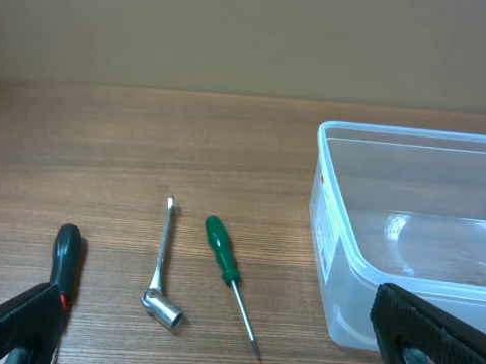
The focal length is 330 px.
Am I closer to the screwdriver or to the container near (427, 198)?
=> the screwdriver
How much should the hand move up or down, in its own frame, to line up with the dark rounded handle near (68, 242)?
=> 9.8 cm down
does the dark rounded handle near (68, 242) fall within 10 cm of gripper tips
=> no
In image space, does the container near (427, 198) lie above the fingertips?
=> yes
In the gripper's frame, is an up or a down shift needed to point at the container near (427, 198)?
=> down
